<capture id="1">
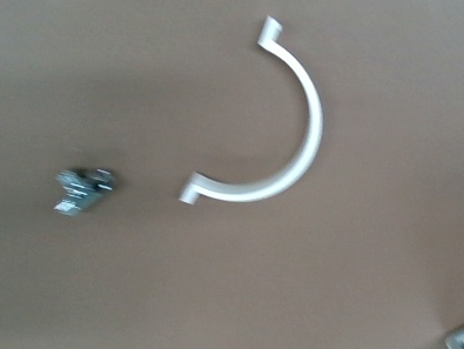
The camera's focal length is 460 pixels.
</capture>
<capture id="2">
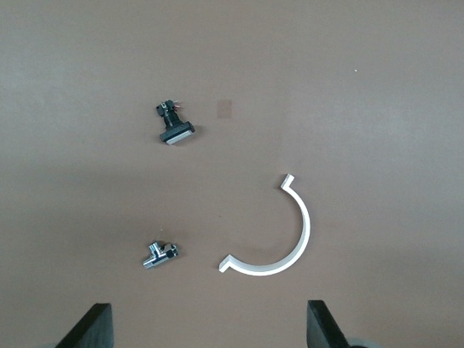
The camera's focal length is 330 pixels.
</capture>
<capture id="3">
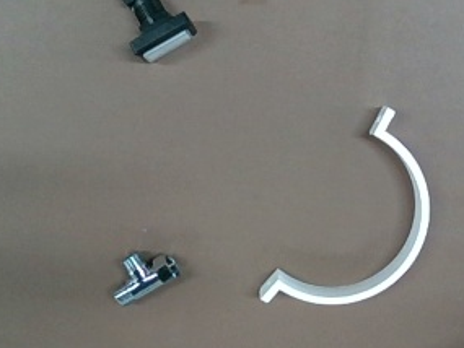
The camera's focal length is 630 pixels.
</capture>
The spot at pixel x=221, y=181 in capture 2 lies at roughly 21.2 in from the camera.
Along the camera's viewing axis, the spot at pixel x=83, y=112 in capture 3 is 21.2 in out.
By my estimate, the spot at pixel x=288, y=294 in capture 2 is 21.9 in from the camera.
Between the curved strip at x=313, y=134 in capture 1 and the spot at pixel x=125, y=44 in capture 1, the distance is 7.6 in.
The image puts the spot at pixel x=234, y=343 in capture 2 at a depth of 22.3 in.
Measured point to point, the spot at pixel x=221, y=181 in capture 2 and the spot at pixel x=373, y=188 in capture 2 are 9.8 in apart.
